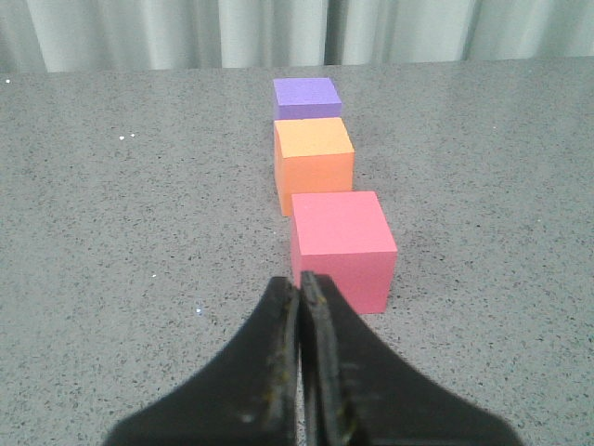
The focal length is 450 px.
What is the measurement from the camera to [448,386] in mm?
273

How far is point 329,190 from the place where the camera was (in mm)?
379

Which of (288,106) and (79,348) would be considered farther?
(288,106)

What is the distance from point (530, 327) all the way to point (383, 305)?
99 millimetres

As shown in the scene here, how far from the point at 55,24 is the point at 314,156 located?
1.414ft

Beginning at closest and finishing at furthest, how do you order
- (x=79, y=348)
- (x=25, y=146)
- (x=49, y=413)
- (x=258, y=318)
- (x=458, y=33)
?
(x=258, y=318), (x=49, y=413), (x=79, y=348), (x=25, y=146), (x=458, y=33)

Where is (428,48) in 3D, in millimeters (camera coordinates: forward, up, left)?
(683, 229, -195)

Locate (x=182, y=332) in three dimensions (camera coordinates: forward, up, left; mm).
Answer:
(297, -84, 75)

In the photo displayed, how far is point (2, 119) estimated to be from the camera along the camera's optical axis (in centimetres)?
50.7

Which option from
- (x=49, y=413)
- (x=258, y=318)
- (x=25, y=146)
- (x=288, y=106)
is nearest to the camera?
(x=258, y=318)

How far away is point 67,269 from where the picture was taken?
13.23 inches

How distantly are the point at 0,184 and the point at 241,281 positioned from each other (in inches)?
9.92

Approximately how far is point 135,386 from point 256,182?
0.212 metres

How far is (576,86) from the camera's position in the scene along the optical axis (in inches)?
24.34

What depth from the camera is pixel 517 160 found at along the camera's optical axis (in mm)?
471

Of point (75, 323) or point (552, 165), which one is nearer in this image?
point (75, 323)

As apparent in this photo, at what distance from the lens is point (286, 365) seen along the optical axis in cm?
7.8

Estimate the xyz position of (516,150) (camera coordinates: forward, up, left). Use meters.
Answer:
(0.487, 0.055, -0.232)

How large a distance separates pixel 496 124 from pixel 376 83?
16.4 cm

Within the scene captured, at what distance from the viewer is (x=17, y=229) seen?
0.368 metres

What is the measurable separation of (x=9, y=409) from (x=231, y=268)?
155 mm

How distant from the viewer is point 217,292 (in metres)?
0.323
